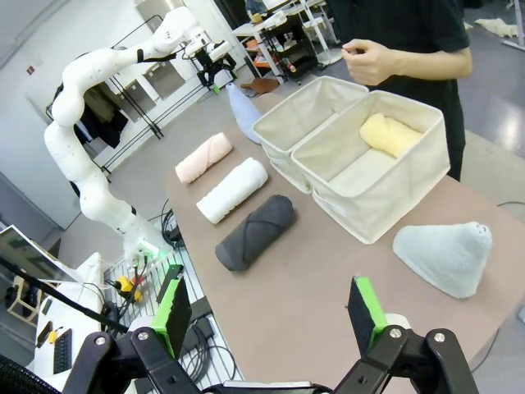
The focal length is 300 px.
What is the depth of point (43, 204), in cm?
385.0
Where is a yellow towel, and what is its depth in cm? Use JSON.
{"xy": [383, 133], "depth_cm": 64.9}
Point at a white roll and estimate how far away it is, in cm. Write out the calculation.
Position in the image: (248, 176)
Endpoints: (203, 214), (261, 165)
Size in pixels = √((261 - 203)² + (214 - 165)²) = 76 px
True size ≈ 20.7 cm
Depth = focal length × true size / size in pixels = 300 × 20.7 / 76 = 81.7 cm
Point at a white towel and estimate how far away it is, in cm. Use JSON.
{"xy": [447, 254], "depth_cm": 35.8}
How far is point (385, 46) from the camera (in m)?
0.61
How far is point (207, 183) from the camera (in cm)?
100.5
